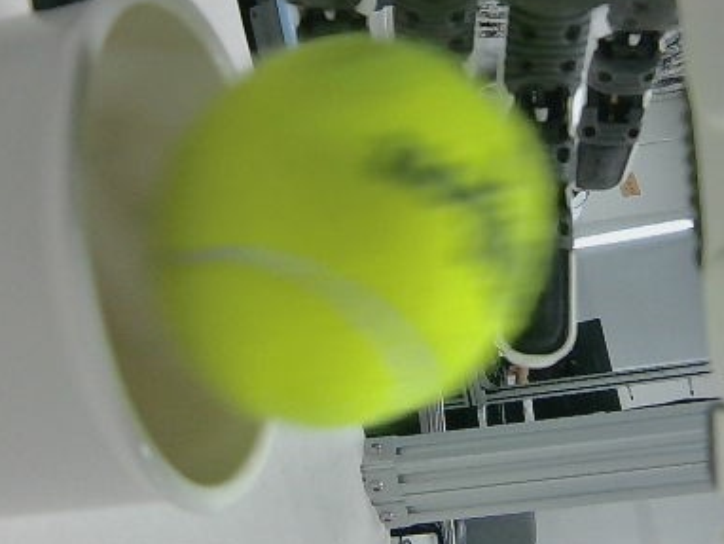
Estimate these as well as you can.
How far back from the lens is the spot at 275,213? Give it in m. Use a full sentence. From the viewpoint of this photo, the spot at 275,213 is 0.120 meters away.
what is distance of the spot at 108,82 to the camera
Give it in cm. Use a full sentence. The z-distance from the camera to the spot at 108,82 is 18.1 centimeters.
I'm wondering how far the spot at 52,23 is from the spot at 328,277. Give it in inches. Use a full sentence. The spot at 52,23 lies at a distance from the spot at 328,277 of about 2.4 inches.
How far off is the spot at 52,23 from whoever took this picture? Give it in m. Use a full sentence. The spot at 52,23 has a depth from the camera of 0.139 meters.
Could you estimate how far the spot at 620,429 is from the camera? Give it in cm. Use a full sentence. The depth of the spot at 620,429 is 60.5 centimeters.
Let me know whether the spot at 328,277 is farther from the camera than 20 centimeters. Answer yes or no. no
